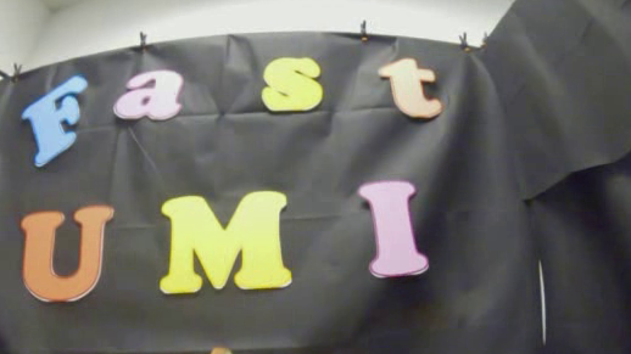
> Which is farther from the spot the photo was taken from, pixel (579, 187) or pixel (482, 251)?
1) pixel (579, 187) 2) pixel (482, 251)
2
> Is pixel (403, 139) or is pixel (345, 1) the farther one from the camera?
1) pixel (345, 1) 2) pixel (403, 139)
1
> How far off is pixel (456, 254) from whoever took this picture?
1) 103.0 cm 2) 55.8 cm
1
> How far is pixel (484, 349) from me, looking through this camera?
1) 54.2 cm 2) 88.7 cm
2
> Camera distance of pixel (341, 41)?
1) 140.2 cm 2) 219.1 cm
1
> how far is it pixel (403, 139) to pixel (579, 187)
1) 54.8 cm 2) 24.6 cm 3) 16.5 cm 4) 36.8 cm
1
